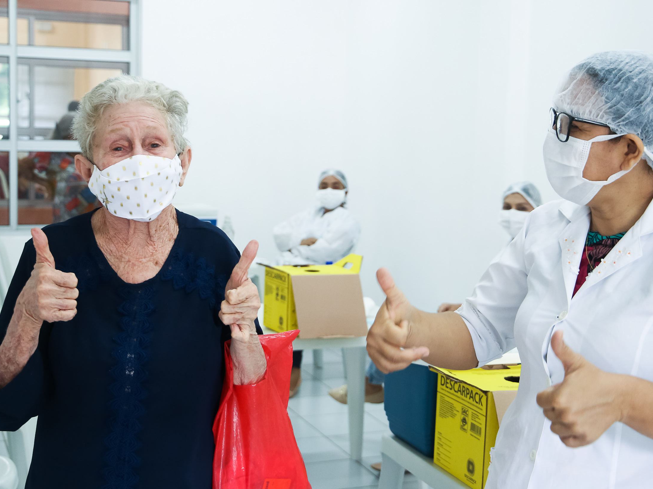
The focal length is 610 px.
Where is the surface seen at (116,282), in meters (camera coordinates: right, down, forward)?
(-0.41, 0.07, 1.20)

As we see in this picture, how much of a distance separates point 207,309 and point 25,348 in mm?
332

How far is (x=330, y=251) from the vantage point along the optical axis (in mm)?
4770

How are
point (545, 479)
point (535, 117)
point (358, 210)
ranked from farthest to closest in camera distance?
point (358, 210), point (535, 117), point (545, 479)

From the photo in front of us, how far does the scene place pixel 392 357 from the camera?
3.37 ft

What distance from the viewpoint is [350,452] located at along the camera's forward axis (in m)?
3.10

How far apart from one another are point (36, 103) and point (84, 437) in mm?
4592

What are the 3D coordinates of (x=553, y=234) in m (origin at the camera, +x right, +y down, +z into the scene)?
(0.44, -0.02, 1.17)

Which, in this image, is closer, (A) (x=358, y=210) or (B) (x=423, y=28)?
(B) (x=423, y=28)

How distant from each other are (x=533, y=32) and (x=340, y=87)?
2852 mm

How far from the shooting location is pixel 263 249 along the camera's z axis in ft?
18.8

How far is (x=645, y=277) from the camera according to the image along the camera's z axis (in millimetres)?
995

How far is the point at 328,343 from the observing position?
270 cm

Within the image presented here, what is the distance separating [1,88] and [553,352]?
515cm

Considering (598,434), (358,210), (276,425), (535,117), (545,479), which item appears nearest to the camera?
(598,434)

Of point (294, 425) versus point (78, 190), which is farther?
point (78, 190)

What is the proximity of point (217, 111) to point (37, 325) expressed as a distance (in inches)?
181

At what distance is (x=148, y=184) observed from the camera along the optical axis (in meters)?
1.19

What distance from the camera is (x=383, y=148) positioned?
5309 millimetres

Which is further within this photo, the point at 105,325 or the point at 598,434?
the point at 105,325

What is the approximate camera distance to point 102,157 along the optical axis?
4.03 ft

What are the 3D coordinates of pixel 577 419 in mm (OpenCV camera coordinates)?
(333, 232, 804)

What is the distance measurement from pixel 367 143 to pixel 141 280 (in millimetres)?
4562
